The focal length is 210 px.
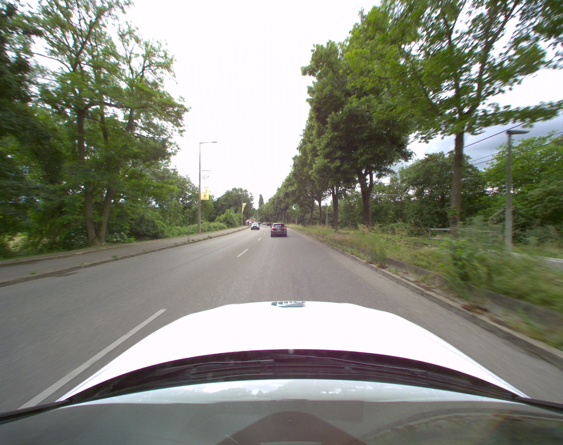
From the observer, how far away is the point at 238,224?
63.2 metres

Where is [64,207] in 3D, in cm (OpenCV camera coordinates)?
(-1244, -76, 1188)

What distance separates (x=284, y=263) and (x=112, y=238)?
11.4 meters

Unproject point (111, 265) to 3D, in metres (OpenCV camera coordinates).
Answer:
(-6.50, 1.64, 7.90)

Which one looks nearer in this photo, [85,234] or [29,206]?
[29,206]

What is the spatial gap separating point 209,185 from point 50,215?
53.0ft

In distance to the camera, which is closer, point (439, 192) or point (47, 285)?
point (47, 285)

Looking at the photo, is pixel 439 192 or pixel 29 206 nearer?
pixel 29 206

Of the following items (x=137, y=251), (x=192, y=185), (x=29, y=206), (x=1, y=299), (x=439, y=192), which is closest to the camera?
(x=1, y=299)

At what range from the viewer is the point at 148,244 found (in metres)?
13.4

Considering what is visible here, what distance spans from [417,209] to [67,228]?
35.0m

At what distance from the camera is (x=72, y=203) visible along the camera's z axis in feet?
33.2

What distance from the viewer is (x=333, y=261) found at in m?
8.26

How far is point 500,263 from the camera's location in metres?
3.72

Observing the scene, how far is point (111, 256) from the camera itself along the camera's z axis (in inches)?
359

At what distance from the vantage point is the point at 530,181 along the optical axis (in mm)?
18930

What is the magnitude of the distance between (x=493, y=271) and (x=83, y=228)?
17.3 meters

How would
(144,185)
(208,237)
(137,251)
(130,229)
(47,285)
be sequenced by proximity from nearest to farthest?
(47,285) → (137,251) → (144,185) → (130,229) → (208,237)

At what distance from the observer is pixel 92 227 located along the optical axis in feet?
39.0

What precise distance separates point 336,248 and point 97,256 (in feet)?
37.0

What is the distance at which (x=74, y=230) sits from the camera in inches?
462

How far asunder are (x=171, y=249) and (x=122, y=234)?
146 inches

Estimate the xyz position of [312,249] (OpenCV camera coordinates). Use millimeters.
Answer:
(1525, 1585, 12107)
